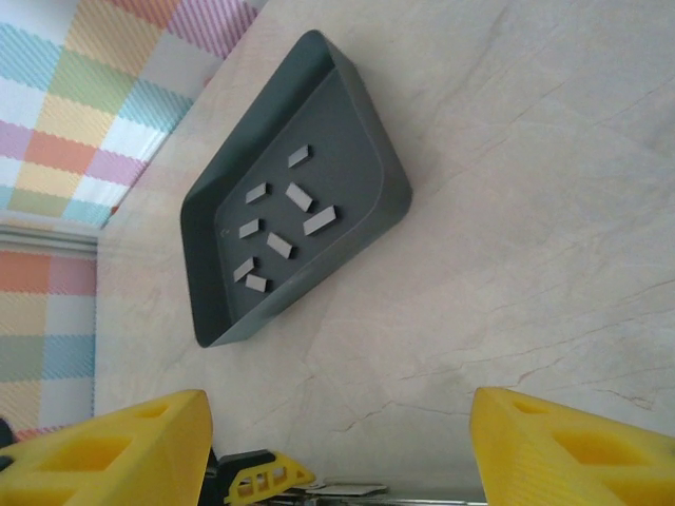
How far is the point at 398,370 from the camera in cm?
28.5

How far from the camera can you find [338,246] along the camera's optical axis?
0.960ft

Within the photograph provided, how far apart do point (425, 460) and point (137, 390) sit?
1.685ft

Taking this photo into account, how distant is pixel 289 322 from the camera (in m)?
0.377

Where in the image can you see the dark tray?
[369,149]

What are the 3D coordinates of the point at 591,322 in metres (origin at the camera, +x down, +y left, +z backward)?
(0.034, -0.129, -0.204)

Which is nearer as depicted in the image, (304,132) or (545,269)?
(545,269)

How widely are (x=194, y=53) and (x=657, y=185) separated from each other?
1.755ft

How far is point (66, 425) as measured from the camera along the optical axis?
0.793 m

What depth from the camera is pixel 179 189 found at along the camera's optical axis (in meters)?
0.602

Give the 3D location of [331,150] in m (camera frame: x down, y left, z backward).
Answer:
(-0.090, 0.001, -0.359)

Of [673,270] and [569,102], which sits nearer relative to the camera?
[673,270]

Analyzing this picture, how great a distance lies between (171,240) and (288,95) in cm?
31.5

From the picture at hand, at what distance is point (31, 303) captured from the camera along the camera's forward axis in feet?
2.731

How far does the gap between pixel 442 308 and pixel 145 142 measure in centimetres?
60.0

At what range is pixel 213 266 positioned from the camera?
1.542ft

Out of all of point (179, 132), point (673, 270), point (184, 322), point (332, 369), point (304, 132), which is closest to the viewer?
point (673, 270)

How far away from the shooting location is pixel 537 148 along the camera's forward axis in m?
0.234
